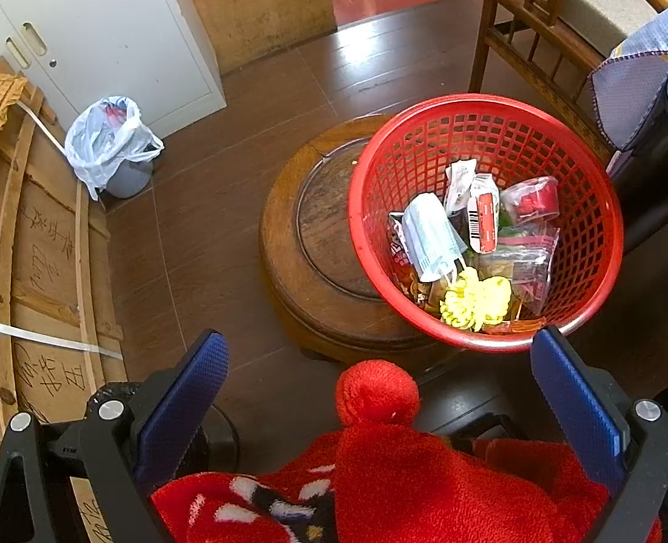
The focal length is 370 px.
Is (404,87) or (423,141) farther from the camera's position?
(404,87)

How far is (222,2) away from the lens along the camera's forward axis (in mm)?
951

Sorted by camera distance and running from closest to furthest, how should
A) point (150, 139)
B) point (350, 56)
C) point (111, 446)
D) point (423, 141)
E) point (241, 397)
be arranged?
1. point (111, 446)
2. point (423, 141)
3. point (241, 397)
4. point (150, 139)
5. point (350, 56)

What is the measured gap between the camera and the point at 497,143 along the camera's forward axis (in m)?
0.282

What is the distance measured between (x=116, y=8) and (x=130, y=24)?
2.28 inches

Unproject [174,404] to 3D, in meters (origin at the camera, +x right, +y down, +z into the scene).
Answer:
(-0.038, 0.032, 0.078)

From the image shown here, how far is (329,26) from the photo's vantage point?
118.8cm

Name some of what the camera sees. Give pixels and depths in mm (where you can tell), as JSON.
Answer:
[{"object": "face mask", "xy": [431, 238], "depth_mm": 274}, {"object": "red knit hat", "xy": [398, 493]}, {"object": "round wooden stool", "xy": [307, 263], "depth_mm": 426}, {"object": "red basket", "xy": [592, 202], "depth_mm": 238}]

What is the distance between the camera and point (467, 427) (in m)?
0.645

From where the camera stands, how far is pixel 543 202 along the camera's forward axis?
0.855 feet

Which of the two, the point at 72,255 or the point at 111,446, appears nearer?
the point at 111,446

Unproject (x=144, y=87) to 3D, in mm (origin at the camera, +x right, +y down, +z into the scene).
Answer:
(-523, -467, 820)

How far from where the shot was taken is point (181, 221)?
0.879m

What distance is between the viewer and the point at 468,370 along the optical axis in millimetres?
681

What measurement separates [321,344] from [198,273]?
1.612 feet

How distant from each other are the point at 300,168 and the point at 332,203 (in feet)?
0.223

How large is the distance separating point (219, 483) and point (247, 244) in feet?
2.109

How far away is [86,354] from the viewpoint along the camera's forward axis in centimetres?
65.3
